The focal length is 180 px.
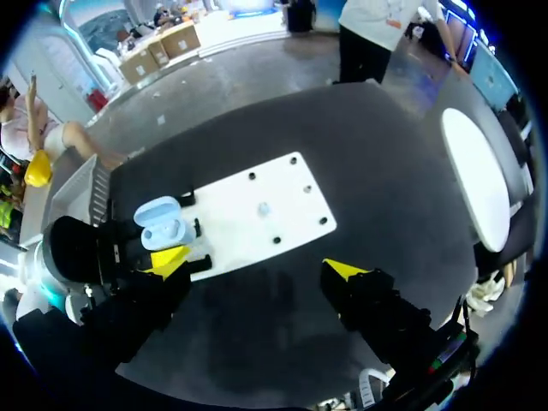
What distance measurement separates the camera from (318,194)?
297mm

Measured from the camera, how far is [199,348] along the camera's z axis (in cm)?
22.0

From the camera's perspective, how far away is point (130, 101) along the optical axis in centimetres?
184.0

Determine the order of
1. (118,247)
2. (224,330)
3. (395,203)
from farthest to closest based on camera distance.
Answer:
1. (395,203)
2. (224,330)
3. (118,247)

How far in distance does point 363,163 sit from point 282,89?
149.5cm

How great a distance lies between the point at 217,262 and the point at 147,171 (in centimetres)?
27.3

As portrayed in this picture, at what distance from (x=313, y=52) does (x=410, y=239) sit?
2.486m

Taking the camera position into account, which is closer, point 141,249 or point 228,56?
point 141,249

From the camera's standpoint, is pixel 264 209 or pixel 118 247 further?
pixel 264 209

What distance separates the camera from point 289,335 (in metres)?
0.224

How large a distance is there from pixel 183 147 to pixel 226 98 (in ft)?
4.583

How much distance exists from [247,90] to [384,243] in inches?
67.53

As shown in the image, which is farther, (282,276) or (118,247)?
(282,276)

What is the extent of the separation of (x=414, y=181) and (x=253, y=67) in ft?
6.785

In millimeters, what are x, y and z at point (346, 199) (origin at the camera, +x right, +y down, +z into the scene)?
(144, -1, 293)

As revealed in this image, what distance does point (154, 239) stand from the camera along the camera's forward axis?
0.467 feet

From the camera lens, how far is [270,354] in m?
0.212

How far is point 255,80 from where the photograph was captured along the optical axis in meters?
1.559

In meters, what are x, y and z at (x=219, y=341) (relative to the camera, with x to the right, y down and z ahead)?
(-0.072, 0.233, 0.225)

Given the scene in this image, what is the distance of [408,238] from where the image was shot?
9.83 inches

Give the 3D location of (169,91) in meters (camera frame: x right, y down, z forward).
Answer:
(-1.139, -1.328, 1.713)

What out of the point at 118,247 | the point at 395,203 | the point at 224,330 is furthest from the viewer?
the point at 395,203

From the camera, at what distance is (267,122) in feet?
1.220
